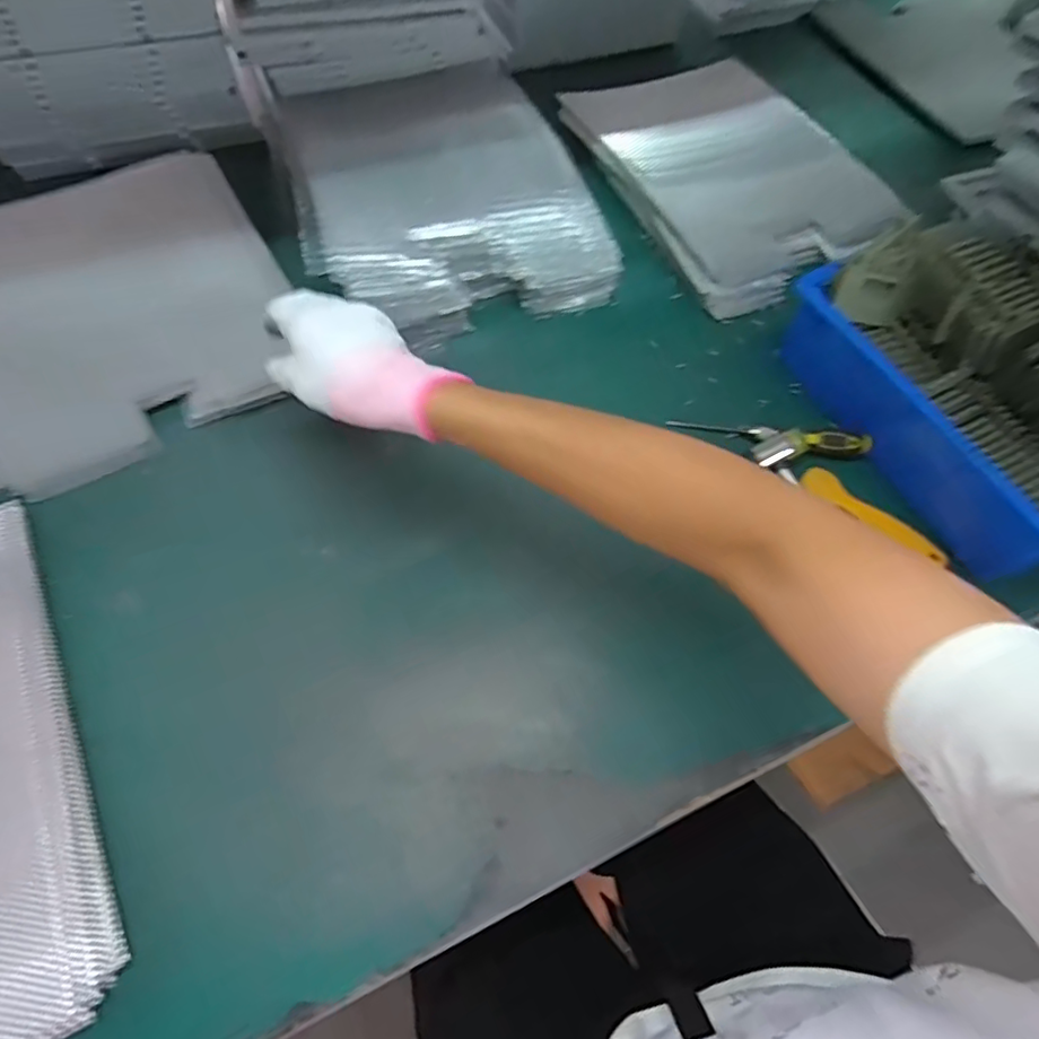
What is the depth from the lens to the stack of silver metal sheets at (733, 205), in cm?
71.6
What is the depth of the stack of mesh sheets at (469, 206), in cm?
64.8
